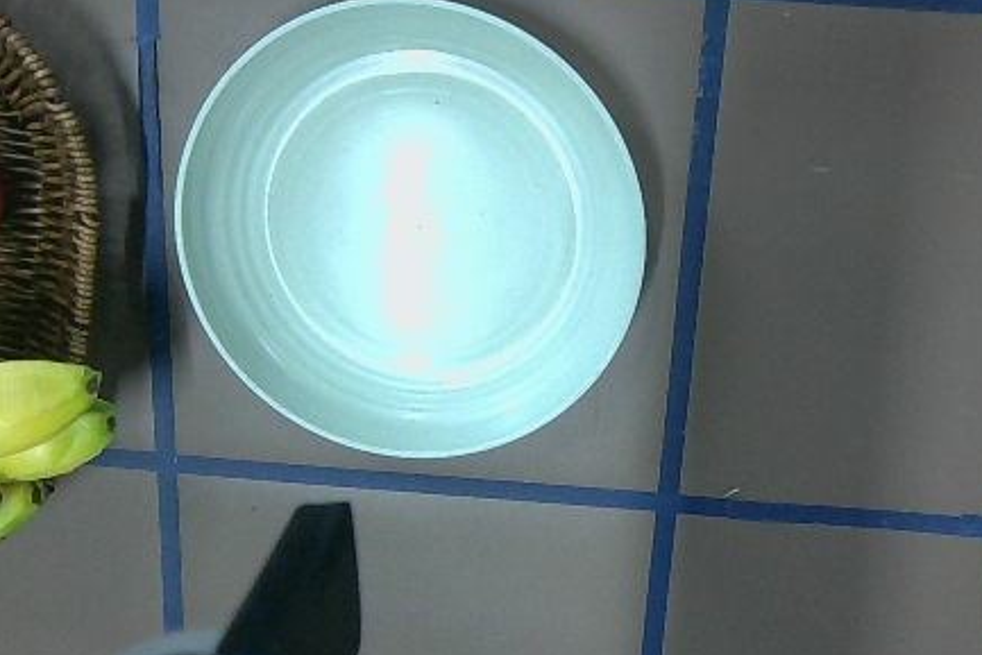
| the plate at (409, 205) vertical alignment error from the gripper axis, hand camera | Up by 0.2 centimetres |
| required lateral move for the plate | Left |
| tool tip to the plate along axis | 30.0 centimetres |
